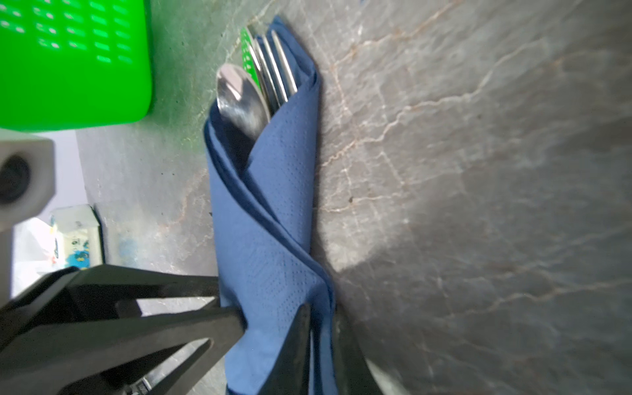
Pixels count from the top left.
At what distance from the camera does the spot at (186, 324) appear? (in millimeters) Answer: 103 mm
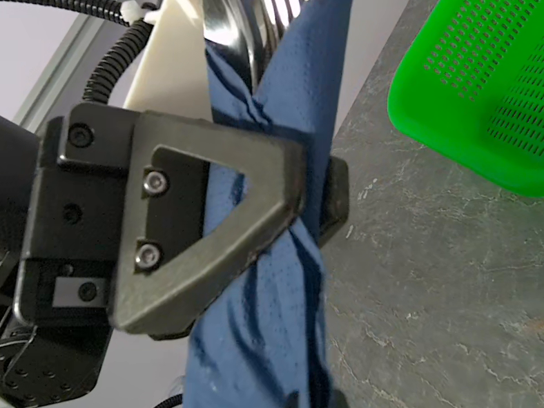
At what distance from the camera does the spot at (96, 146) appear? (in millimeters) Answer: 156 mm
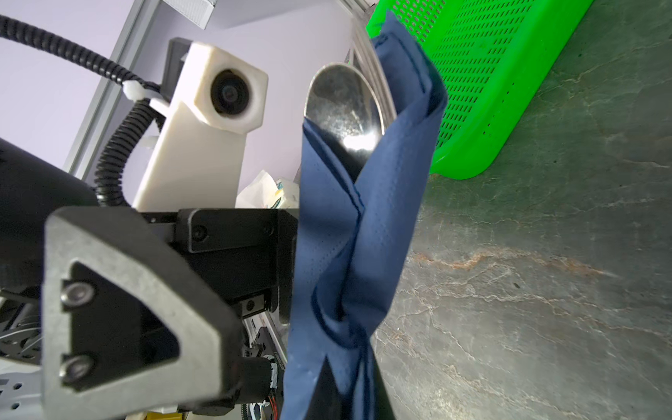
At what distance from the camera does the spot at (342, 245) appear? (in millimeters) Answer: 94 mm
